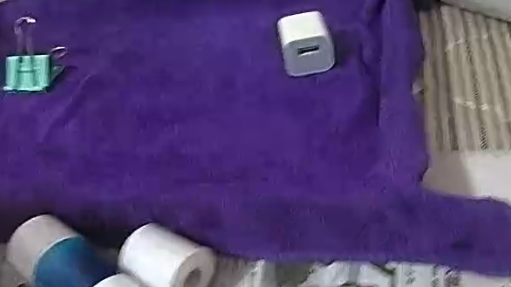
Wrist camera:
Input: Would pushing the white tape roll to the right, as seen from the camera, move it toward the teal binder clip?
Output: no
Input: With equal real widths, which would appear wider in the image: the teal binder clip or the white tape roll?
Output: the white tape roll
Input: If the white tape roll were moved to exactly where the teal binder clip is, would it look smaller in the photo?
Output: yes
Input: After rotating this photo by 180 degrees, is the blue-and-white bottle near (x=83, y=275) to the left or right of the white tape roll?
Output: right
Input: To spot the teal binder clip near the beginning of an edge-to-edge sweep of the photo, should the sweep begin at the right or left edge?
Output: left
